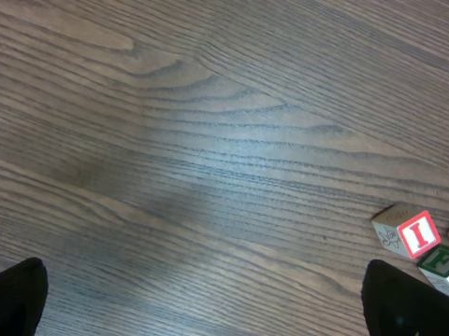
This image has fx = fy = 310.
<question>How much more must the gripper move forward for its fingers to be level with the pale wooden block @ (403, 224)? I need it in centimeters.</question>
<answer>approximately 12.2 cm</answer>
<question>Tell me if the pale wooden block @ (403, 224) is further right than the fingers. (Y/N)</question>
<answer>Y</answer>
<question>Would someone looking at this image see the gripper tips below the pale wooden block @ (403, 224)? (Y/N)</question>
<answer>Y</answer>
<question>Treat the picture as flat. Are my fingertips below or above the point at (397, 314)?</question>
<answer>above</answer>
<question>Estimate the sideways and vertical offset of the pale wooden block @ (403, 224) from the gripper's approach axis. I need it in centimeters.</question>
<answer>16.0 cm to the right, 7.1 cm down</answer>
